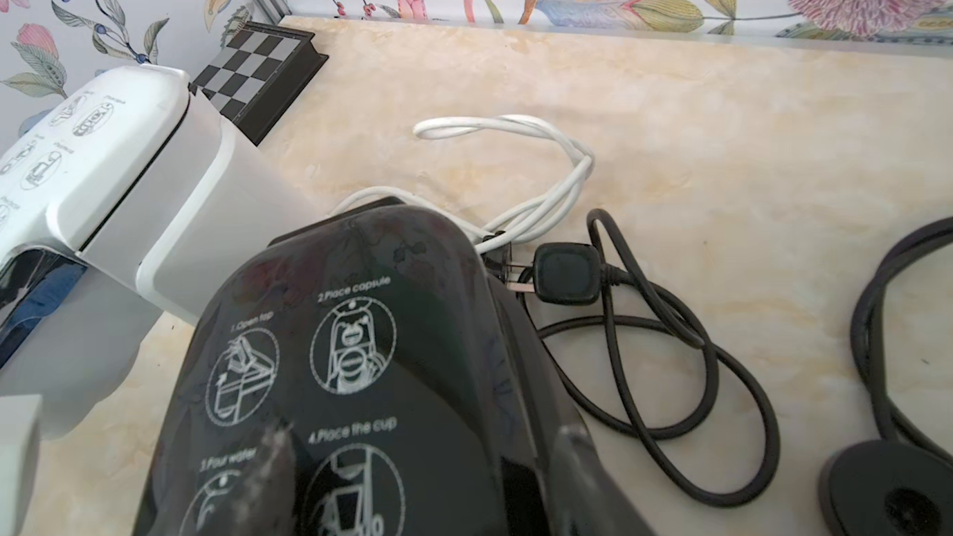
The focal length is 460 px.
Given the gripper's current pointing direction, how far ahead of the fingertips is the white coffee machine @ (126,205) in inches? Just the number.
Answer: 5.2
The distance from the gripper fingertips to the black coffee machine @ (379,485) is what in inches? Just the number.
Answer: 0.5
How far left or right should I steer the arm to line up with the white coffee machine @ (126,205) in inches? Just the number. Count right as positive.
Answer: -5.6
